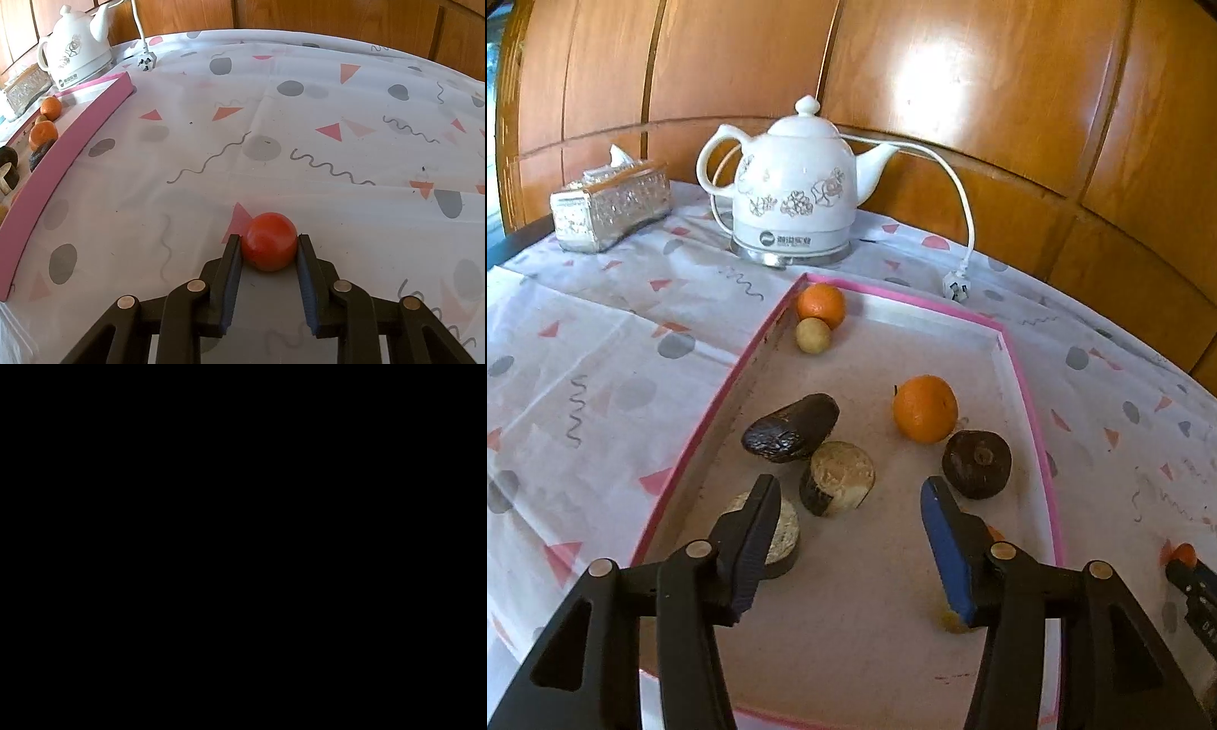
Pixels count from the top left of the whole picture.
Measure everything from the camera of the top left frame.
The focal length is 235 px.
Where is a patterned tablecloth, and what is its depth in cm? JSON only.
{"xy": [350, 141], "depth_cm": 19.0}
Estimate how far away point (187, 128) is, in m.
0.199
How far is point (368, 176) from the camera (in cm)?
16.3
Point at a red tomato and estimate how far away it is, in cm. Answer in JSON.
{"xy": [270, 246], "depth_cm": 10.5}
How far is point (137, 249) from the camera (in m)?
0.118
